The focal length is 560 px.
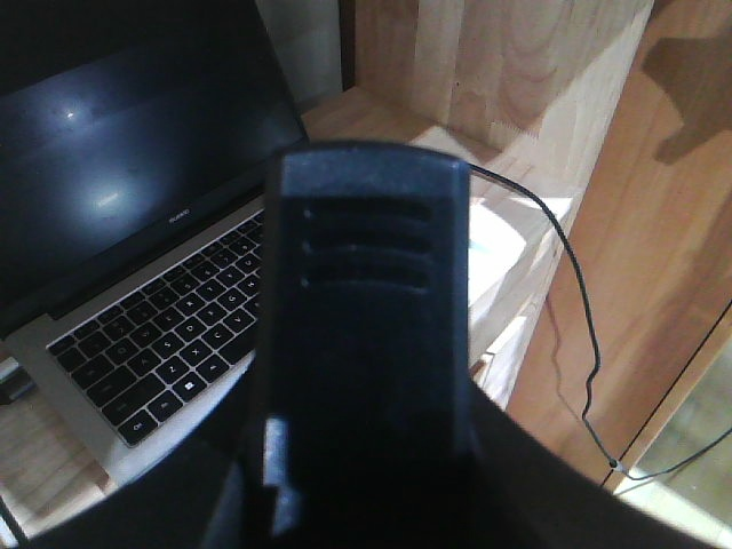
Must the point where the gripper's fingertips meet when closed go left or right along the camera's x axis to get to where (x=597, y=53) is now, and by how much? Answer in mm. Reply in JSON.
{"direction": "right", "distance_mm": 204}

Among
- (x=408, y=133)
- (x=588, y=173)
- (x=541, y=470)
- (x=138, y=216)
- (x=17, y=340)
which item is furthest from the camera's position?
(x=408, y=133)

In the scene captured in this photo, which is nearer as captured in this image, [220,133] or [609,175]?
[220,133]

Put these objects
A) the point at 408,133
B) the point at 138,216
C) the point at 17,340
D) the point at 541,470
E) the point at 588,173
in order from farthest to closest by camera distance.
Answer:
the point at 408,133, the point at 588,173, the point at 138,216, the point at 17,340, the point at 541,470

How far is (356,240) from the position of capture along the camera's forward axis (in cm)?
8.6

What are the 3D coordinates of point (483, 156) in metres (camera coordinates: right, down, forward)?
(0.139, -0.098, 0.586)

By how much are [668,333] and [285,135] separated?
0.549 metres

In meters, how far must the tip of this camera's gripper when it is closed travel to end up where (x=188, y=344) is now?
0.307

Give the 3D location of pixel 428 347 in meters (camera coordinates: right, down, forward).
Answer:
(0.012, 0.015, 0.087)

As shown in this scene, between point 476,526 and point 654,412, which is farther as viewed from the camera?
point 654,412

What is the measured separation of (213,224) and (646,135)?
0.458 meters

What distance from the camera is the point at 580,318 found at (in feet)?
2.633

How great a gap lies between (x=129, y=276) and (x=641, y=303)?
0.614 metres

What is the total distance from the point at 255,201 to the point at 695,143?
17.44 inches

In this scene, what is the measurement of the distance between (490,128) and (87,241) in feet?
1.305

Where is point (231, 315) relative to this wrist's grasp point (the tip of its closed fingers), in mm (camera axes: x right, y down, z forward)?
(-89, 19, 301)

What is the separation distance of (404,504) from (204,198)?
17.34 inches

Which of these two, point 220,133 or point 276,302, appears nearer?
point 276,302

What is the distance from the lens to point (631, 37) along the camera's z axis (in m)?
0.442

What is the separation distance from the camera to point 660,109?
574mm

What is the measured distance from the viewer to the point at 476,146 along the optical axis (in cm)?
59.8

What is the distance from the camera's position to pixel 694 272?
2.133 ft

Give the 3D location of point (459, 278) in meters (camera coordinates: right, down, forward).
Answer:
(0.017, 0.005, 0.089)

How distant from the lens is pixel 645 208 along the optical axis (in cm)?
64.4

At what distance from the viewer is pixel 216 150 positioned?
1.617 feet

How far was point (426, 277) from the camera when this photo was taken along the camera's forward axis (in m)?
0.088

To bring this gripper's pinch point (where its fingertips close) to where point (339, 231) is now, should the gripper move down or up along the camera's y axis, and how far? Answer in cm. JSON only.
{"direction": "up", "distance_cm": 3.3}
